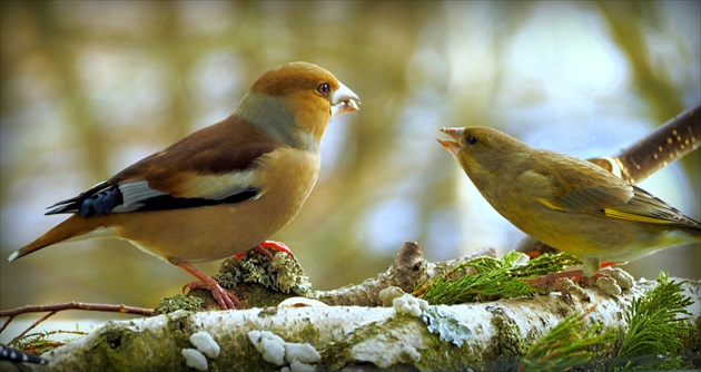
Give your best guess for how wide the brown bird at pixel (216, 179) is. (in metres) 0.058 metres
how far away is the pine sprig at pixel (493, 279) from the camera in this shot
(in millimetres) 480 millimetres
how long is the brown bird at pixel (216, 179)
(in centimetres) 17.2 centimetres
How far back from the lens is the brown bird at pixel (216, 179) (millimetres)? 490 millimetres
